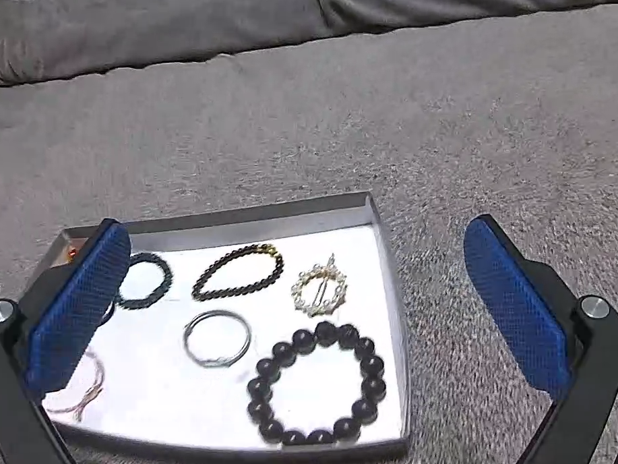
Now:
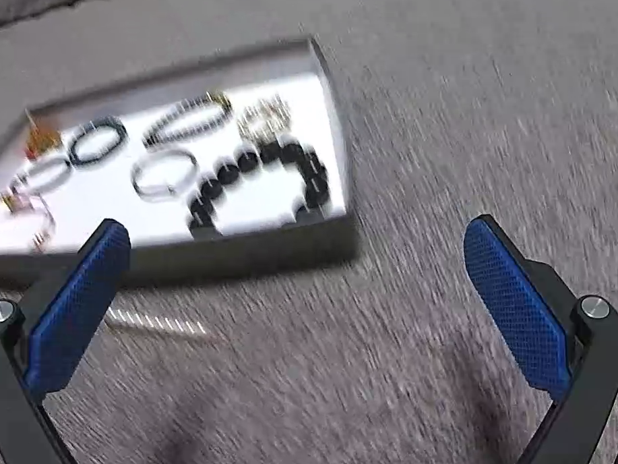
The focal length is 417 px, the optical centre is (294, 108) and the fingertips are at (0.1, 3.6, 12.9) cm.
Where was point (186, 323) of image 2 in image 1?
out of view
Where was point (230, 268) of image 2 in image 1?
[292, 463]
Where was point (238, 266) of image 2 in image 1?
[300, 462]
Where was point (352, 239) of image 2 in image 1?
[406, 449]
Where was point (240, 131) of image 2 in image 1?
[295, 299]
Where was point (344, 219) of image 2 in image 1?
[402, 440]
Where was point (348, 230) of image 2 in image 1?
[404, 445]
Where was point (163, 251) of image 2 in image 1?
[233, 452]
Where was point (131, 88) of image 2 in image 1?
[175, 227]
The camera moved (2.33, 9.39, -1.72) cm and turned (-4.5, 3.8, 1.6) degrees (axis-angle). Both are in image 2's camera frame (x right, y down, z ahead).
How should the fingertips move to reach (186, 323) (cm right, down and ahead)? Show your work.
Match in image 1: out of view, so can't triangulate
Depth ≈ 17.3 cm
Right of the camera ≈ -5.1 cm
Down from the camera ≈ 10.1 cm
Offset = (right, down, depth) − fingertips = (-5.1, 10.1, 17.3) − (0.1, 3.6, 12.9) = (-5.2, 6.5, 4.4) cm
Between the fingers? no
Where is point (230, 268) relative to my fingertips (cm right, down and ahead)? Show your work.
Match in image 1: (292, 463)
Lens distortion: too large to triangulate
Depth ≈ 18.5 cm
Right of the camera ≈ -3.1 cm
Down from the camera ≈ 7.6 cm
Offset = (right, down, depth) − fingertips = (-3.1, 7.6, 18.5) − (0.1, 3.6, 12.9) = (-3.2, 4.0, 5.6) cm
Between the fingers? no
